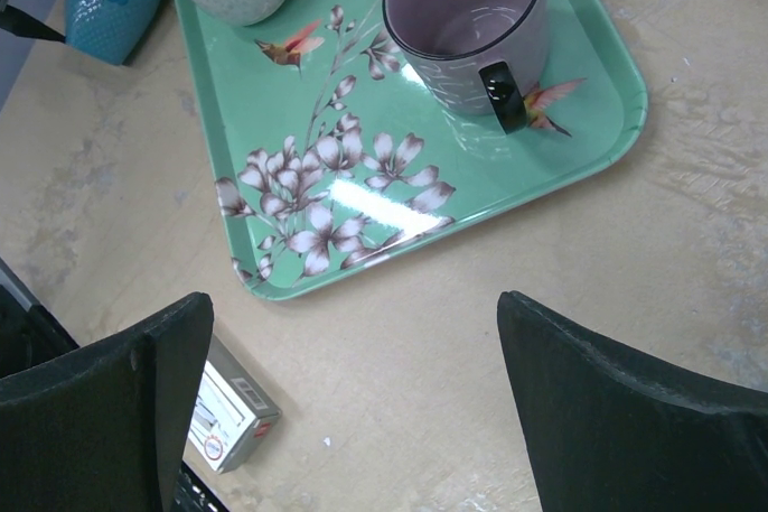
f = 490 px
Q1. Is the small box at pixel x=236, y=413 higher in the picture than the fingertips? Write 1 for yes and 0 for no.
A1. 0.

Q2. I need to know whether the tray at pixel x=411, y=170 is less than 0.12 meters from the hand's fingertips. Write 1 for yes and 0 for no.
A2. 0

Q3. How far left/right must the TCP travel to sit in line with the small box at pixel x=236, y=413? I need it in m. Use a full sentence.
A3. The lateral move that lines the hand up with the small box is 0.09 meters left.

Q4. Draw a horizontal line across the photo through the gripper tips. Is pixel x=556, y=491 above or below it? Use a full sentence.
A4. In the photo, pixel x=556, y=491 is below the gripper tips.

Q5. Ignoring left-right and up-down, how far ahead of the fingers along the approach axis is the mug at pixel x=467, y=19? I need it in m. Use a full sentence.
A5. Along the gripper's pointing direction, the mug at pixel x=467, y=19 lies ahead of the fingertips by 0.26 meters.

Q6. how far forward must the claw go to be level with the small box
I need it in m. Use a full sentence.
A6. Along the gripper's pointing direction, the small box lies ahead of the fingertips by 0.04 meters.

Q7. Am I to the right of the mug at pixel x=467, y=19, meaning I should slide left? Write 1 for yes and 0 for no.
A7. 0

